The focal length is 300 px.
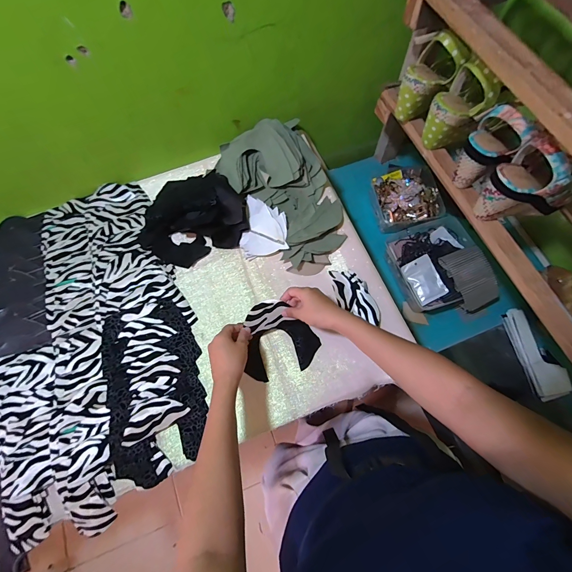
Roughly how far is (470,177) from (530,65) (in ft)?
0.53

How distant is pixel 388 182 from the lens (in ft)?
2.53

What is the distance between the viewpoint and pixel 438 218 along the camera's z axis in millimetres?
752

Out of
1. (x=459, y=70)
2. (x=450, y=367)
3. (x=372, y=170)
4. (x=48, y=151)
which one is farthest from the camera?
(x=372, y=170)

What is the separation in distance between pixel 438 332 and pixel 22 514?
842 millimetres

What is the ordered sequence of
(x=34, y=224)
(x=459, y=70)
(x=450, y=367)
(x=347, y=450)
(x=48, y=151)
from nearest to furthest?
(x=450, y=367) → (x=347, y=450) → (x=459, y=70) → (x=48, y=151) → (x=34, y=224)

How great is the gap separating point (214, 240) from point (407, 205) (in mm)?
471

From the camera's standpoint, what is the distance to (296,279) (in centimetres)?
61.8

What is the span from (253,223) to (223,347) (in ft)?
0.94

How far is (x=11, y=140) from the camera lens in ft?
1.83

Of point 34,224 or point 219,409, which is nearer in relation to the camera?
point 219,409

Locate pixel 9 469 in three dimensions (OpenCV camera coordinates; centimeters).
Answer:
(-44.6, 29.6, 49.7)

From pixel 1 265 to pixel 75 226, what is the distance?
0.15m

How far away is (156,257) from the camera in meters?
0.63

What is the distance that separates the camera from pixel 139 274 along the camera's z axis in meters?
0.62

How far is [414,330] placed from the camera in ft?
2.29

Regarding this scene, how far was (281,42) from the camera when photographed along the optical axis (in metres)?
0.56

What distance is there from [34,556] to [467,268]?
65.78 inches

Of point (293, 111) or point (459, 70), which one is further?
point (293, 111)

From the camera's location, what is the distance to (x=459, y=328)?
70.1 centimetres

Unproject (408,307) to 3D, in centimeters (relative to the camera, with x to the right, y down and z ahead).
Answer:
(29.2, 5.1, 71.6)

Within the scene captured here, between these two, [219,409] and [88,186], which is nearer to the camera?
[219,409]

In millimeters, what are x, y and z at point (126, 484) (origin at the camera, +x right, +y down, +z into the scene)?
(-267, 333, 512)
